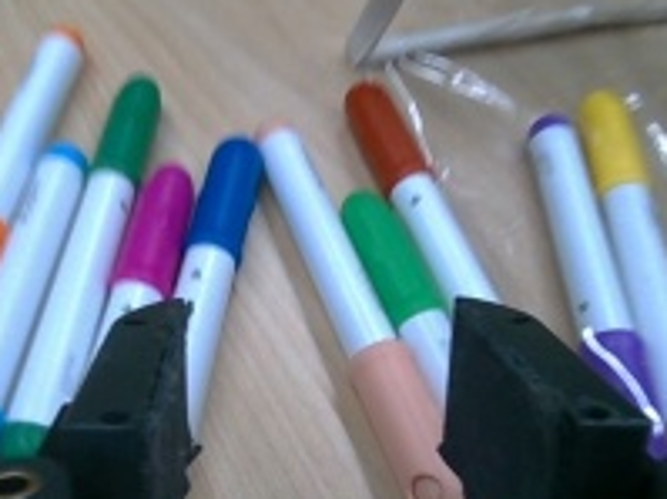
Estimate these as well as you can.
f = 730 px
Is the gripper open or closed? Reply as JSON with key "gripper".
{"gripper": "open"}
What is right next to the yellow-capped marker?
a purple marker
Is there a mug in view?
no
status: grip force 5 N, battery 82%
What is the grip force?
5 N
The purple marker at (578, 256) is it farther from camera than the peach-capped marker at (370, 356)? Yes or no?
yes
